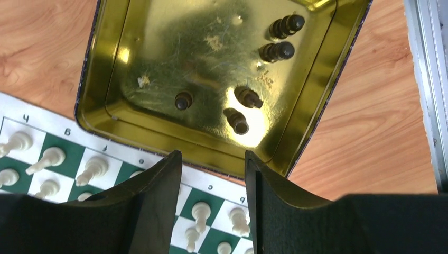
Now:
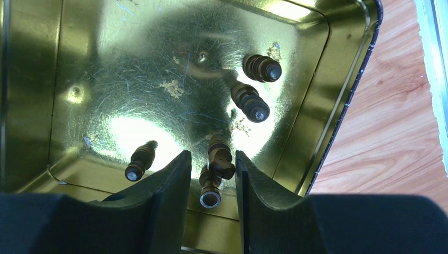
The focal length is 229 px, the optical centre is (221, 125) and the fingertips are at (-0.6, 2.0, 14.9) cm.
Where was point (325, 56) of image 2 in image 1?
[332, 25]
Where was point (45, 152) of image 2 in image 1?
[104, 91]
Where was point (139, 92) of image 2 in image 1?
[187, 43]
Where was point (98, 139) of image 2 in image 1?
[149, 81]
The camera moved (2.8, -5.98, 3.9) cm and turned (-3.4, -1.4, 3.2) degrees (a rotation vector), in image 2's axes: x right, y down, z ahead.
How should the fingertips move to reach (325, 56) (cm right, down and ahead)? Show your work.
In image 1: (332, 25)
Lens distortion: small
With the camera's turn undone = (332, 25) rotated by (3.4, 1.4, -3.2) degrees = (336, 0)
Parallax in y = 0 - 56 = -56 px
Pixels from centre = 0 - 125 = -125 px
Depth = (focal length · move down - pixels from centre · move ahead) / parallax = (229 · (-5.98) - (-125) · 3.9) / (-56) = (-1369.42 - (-487.5)) / (-56) = -881.92 / (-56) = 15.7 cm
Right of the camera = (x - centre x) · depth / focal length = (325 - 221) · 15.7 / 229 = 7.1 cm
Down from the camera = (y - centre y) · depth / focal length = (56 - 125) · 15.7 / 229 = -4.7 cm
From the fingertips = (right, down, depth) - fingertips = (7.1, -4.7, 15.7) - (-0.6, 2.0, 14.9) = (7.7, -6.7, 0.8) cm
If I closed now, would that point be between the fingertips? no
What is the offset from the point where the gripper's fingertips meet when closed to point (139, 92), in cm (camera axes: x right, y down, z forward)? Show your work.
In image 1: (187, 43)
Lens distortion: small
With the camera's turn undone = (187, 43) rotated by (3.4, 1.4, -3.2) degrees = (187, 30)
Parallax in y = 30 - 92 = -62 px
Pixels from centre = 30 - 125 = -95 px
Depth = (focal length · move down - pixels from centre · move ahead) / parallax = (229 · (-5.98) - (-95) · 3.9) / (-62) = (-1369.42 - (-370.5)) / (-62) = -998.92 / (-62) = 16.1 cm
Right of the camera = (x - centre x) · depth / focal length = (139 - 221) · 16.1 / 229 = -5.8 cm
Down from the camera = (y - centre y) · depth / focal length = (92 - 125) · 16.1 / 229 = -2.3 cm
From the fingertips = (right, down, depth) - fingertips = (-5.8, -2.3, 16.1) - (-0.6, 2.0, 14.9) = (-5.2, -4.3, 1.2) cm
If I closed now, would that point be between the fingertips? no
